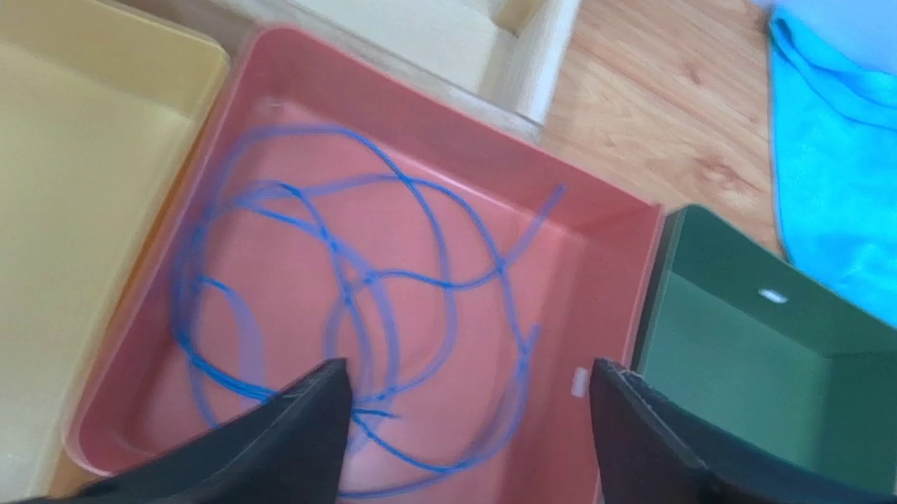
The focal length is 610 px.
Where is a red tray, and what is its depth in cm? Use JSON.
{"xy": [611, 322], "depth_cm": 29.0}
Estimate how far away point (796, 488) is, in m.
0.069
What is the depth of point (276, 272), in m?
0.283
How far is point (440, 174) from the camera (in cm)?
32.1
